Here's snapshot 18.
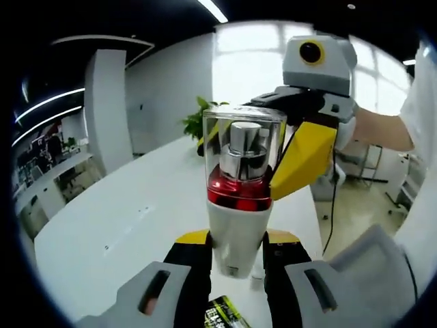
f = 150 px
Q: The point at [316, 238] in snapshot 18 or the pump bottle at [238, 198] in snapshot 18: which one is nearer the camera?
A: The pump bottle at [238, 198] in snapshot 18 is nearer the lens.
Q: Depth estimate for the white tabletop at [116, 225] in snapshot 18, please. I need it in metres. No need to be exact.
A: It's about 0.36 m away.
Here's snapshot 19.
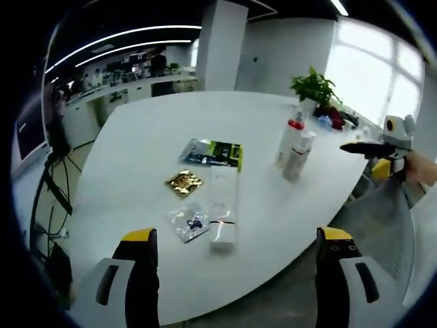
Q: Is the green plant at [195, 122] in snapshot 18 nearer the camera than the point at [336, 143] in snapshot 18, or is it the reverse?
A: Pretty sure it's the point at [336, 143] in snapshot 18.
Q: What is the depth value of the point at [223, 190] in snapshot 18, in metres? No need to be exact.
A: Maybe 0.07 m.
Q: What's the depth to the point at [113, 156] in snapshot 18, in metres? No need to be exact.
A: The point at [113, 156] in snapshot 18 sits about 1.95 m away.
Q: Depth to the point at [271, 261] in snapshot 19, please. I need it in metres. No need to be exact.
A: 0.19 m.
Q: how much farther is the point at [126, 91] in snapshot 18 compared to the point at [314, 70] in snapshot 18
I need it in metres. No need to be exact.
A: Estimated 2.23 m.
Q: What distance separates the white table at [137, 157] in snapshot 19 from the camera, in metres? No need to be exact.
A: Estimated at 0.34 m.
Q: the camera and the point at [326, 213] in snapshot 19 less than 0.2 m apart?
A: No.
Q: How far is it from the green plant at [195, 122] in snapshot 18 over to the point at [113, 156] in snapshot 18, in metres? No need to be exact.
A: Around 2.18 m.
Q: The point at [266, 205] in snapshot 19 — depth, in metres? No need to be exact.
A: 0.28 m or so.
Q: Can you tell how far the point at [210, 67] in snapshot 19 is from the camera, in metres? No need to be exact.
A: Maybe 2.23 m.
